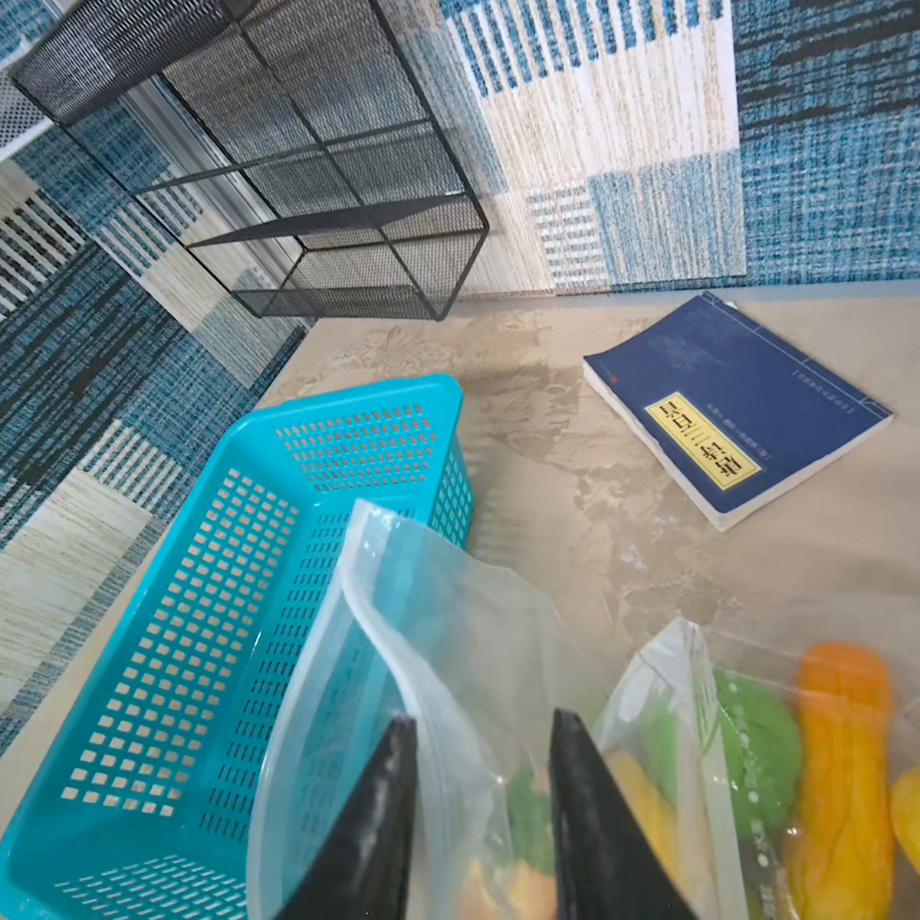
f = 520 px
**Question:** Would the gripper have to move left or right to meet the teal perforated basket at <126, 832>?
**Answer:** left

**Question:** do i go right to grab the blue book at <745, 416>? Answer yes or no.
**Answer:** yes

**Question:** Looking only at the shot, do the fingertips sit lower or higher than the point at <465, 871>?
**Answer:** higher

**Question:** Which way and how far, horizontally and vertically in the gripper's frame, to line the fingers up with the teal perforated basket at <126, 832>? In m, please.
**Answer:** 0.254 m to the left and 0.306 m down

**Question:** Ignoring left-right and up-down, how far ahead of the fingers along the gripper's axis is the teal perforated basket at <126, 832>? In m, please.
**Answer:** 0.157 m

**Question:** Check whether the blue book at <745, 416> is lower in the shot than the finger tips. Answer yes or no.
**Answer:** no

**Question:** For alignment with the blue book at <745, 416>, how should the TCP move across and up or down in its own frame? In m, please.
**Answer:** 0.191 m to the right and 0.058 m down

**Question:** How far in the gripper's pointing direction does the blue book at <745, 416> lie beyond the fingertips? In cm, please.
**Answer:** 27.9 cm

